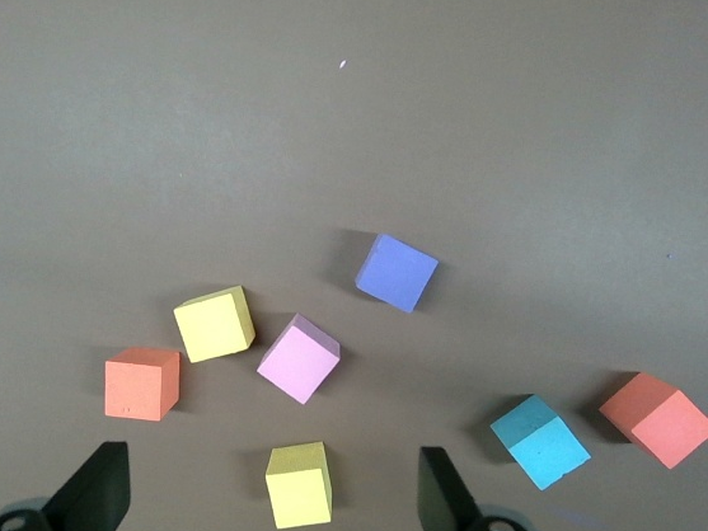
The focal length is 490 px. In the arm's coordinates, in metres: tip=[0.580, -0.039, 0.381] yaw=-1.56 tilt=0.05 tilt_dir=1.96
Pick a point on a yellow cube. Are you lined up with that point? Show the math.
Yellow cube: pixel (299, 485)
Spot straight below the gripper: (312, 305)
Offset right in the picture ≈ -0.015 m
Offset up in the picture ≈ -0.184 m
Picture right, in the arm's axes = (cos(yaw), sin(yaw)) = (cos(-1.56), sin(-1.56)) = (0.011, -1.000)
Picture up, in the arm's axes = (-sin(yaw), cos(yaw)) = (1.000, 0.011)
Move = offset right × picture right + offset up × picture up = -0.015 × (0.011, -1.000) + (-0.184) × (1.000, 0.011) = (-0.184, 0.013) m
New position = tip + move = (0.580, -0.039) + (-0.184, 0.013) = (0.396, -0.026) m
Length of the move = √((-0.184)² + 0.013²) = 0.184 m
Lined up (within 0.02 m)? 0.184 ≥ 0.02, so no
